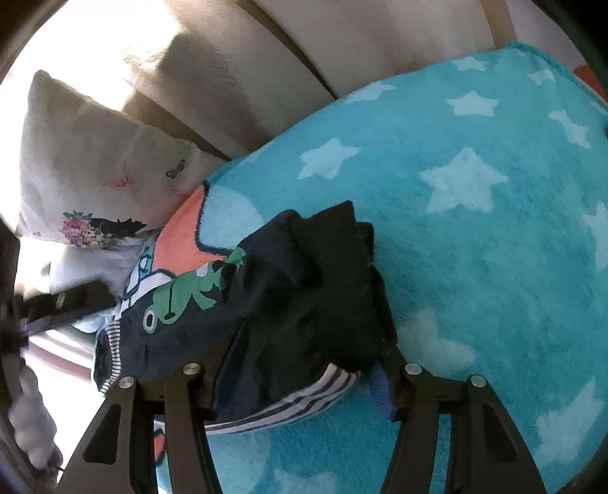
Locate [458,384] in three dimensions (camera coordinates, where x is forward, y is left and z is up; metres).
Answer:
(0.063, -0.058, -0.045)

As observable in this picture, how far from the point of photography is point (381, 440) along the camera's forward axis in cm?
8.2

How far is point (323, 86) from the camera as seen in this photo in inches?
8.94

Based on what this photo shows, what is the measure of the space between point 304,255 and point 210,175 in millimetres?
244

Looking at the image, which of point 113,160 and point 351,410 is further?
point 113,160

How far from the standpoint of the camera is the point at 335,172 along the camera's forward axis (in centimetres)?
17.4

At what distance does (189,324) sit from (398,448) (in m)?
0.17

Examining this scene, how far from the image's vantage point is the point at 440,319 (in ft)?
0.31

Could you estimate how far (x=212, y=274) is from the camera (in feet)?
0.57

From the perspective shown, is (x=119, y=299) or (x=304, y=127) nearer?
(x=304, y=127)

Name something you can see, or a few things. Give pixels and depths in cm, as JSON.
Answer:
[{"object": "teal star-patterned fleece blanket", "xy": [475, 247], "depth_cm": 9.7}]

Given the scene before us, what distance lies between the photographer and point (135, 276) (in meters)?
0.33

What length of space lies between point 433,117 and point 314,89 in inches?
6.17

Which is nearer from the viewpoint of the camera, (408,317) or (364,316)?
(364,316)

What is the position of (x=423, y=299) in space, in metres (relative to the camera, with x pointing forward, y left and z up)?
(0.104, -0.062, -0.019)

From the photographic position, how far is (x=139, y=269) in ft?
1.08

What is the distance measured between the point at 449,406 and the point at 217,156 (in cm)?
34.7

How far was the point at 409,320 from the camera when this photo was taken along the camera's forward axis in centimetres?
10.4
